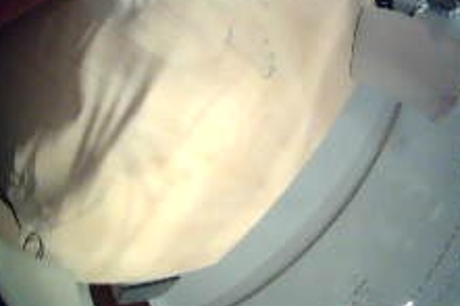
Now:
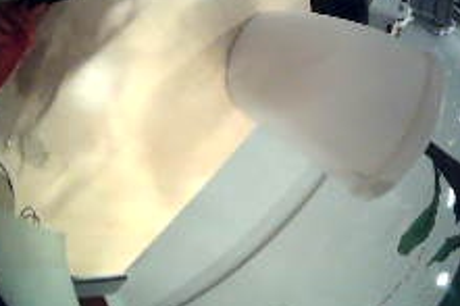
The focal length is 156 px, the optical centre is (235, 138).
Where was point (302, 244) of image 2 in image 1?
[366, 218]
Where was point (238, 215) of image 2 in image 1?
[303, 197]
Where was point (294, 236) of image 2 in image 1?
[359, 211]
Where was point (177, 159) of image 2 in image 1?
[322, 112]
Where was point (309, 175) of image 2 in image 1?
[366, 153]
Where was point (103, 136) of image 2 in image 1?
[308, 72]
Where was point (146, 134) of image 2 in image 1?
[322, 81]
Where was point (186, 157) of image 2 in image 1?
[325, 111]
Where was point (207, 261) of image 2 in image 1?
[272, 248]
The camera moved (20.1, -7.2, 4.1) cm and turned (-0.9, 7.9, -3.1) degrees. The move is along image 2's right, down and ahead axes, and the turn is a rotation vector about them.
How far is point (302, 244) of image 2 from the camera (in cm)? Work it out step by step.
Match in image 1: (366, 218)
Lens distortion: too large to triangulate
Depth by eye ≈ 53.8 cm
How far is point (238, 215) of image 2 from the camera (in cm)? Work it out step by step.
Match in image 1: (303, 197)
Lens distortion: too large to triangulate
Depth by eye ≈ 68.0 cm
